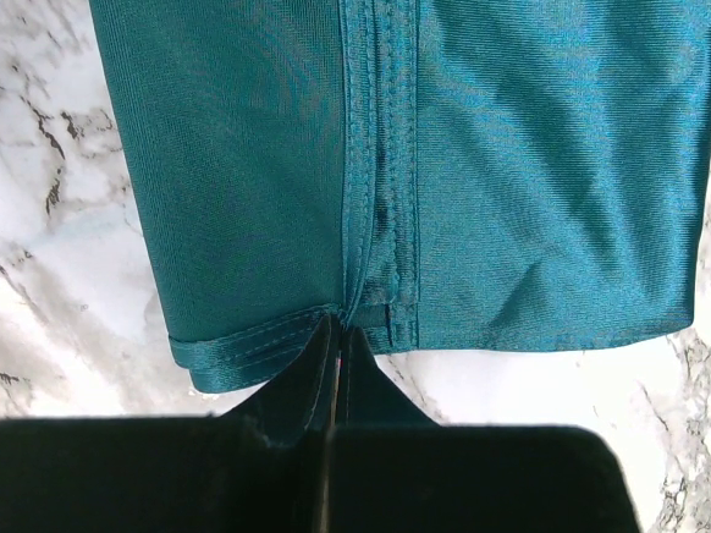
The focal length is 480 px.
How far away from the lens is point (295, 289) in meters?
0.145

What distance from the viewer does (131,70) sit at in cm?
12.5

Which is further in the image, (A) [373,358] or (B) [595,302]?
(B) [595,302]

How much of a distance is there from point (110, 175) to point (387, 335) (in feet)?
0.313

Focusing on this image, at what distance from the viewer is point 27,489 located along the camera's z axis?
0.103 feet

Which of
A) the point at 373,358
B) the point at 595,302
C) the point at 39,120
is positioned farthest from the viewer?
the point at 595,302

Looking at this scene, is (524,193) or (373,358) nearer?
(373,358)

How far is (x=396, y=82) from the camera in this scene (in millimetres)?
130

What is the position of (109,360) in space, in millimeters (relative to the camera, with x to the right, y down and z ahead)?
(-80, 30, 155)

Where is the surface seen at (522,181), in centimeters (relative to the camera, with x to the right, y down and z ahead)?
(5.0, -2.5, 14.1)

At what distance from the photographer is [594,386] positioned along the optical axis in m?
0.174

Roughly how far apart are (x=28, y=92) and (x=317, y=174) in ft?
0.258

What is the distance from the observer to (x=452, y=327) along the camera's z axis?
0.518 feet

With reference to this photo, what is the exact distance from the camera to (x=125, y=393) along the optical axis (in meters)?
0.160

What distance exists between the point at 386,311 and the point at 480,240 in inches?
1.45

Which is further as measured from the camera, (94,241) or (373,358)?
(94,241)

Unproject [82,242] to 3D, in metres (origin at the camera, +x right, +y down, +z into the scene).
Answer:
(-0.081, -0.007, 0.142)

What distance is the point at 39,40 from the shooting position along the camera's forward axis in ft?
0.409

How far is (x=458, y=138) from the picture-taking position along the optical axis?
0.137 m

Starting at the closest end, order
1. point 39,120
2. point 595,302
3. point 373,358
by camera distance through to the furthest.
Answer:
point 373,358, point 39,120, point 595,302

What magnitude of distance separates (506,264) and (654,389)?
0.086 meters

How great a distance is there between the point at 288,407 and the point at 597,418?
147mm

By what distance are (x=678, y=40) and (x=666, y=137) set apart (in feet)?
0.085
